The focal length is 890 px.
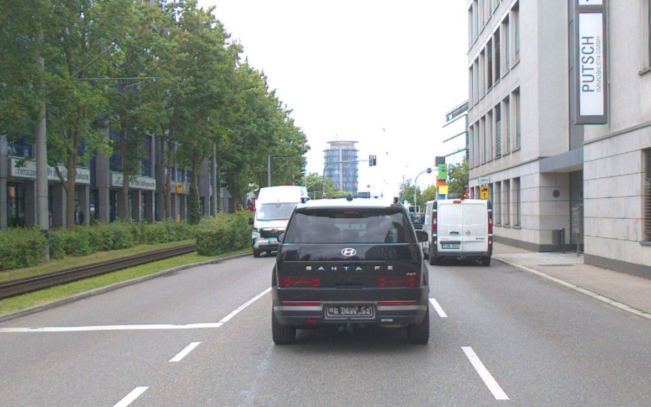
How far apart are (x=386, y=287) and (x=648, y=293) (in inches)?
334

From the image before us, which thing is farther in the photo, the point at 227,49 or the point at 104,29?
the point at 227,49

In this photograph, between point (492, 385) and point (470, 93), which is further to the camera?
point (470, 93)

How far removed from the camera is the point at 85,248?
1298 inches

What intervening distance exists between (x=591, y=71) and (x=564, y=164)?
5771 millimetres

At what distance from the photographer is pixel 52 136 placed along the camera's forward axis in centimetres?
3177

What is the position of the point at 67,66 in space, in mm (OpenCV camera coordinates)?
(-9452, -4793, 33330)

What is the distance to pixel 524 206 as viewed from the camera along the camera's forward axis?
35563 millimetres

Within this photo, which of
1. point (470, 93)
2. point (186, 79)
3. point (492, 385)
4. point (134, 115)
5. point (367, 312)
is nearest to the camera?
point (492, 385)

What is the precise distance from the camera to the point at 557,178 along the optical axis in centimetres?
3223

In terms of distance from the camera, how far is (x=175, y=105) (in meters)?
48.7

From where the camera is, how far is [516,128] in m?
38.4

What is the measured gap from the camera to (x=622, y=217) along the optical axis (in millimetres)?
21686

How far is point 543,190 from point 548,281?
12269mm

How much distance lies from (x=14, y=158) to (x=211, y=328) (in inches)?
1156

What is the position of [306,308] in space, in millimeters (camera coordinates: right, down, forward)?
(-205, 1084, 9682)

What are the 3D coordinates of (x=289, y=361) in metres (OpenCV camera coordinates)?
(-0.38, 1.62, 9.60)

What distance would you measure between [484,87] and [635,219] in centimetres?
2948

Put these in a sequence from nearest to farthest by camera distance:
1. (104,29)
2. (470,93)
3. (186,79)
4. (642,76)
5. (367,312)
(367,312) < (642,76) < (104,29) < (186,79) < (470,93)

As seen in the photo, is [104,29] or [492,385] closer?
[492,385]

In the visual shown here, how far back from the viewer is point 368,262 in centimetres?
959

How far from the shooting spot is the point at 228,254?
119ft

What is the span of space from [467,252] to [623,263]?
18.0 ft
